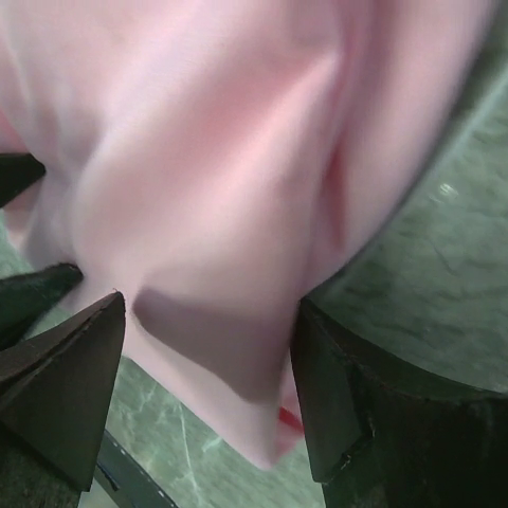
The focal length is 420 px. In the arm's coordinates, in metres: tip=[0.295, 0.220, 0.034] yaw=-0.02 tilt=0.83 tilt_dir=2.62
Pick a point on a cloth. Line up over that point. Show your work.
Cloth: at (227, 145)
Where the gripper would land: (205, 303)
Offset right in the picture ≈ 0.005 m
Offset up in the picture ≈ 0.057 m
Picture right, in the arm's axes = (cos(yaw), sin(yaw)) = (cos(-0.02), sin(-0.02)) = (1.000, -0.020)
Picture up, in the arm's axes = (-sin(yaw), cos(yaw)) = (0.020, 1.000)
Move = offset right × picture right + offset up × picture up = 0.005 × (1.000, -0.020) + 0.057 × (0.020, 1.000) = (0.006, 0.057) m
Target = tip + move = (0.295, 0.220) + (0.006, 0.057) = (0.301, 0.277) m
Length of the move = √(0.006² + 0.057²) = 0.057 m
Lined up before moving (within 0.02 m)? 0.057 ≥ 0.02, so no
